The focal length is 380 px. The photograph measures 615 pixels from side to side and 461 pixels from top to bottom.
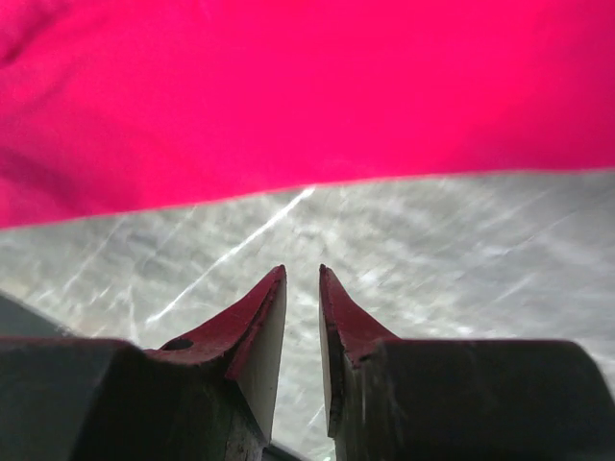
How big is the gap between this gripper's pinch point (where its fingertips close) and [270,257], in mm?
120

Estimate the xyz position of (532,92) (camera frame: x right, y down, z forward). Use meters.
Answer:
(0.093, -0.058, 0.160)

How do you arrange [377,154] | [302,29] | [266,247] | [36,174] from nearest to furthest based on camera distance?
[302,29]
[377,154]
[266,247]
[36,174]

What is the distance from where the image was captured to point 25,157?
11.11 inches

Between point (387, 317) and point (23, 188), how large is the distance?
1.010ft

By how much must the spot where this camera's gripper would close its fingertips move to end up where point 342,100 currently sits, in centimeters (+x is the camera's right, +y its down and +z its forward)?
(1.9, -8.1, 3.6)

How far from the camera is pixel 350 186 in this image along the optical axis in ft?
0.703

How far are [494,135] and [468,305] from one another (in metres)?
0.110

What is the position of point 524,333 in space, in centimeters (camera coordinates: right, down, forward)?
(13.0, 6.5, 23.3)

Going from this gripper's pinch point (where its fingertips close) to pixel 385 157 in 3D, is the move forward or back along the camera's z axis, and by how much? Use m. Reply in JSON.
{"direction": "forward", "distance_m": 0.047}

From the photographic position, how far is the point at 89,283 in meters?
0.366

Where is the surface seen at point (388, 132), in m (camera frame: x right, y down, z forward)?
(0.037, -0.048, 0.188)

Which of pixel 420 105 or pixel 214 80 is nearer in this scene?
pixel 420 105

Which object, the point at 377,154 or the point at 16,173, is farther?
the point at 16,173

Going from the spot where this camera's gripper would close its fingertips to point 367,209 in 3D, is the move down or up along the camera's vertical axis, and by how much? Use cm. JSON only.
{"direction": "up", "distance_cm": 2.9}

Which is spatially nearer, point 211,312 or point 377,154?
point 377,154

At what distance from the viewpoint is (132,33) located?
198 millimetres

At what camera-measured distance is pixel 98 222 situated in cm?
30.7

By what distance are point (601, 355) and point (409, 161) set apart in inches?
6.63

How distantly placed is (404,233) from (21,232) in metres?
0.355

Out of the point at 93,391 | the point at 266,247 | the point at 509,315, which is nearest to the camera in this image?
the point at 93,391

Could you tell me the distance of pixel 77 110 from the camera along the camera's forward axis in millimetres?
239

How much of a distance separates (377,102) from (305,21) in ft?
0.161

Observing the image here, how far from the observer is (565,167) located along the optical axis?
172mm

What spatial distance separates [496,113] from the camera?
168 millimetres

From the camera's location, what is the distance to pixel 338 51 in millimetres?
174

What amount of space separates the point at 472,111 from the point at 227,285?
21.5 centimetres
